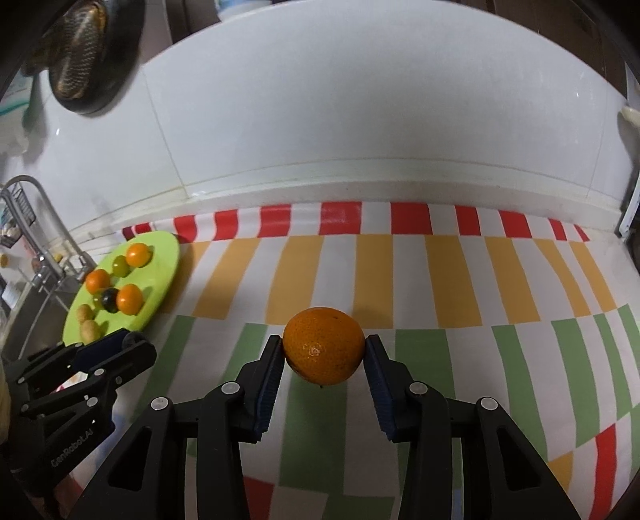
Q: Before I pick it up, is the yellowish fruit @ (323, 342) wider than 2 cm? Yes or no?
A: yes
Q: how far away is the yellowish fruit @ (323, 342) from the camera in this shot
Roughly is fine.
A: Roughly 11 cm.
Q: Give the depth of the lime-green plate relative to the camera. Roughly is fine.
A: About 24 cm from the camera.
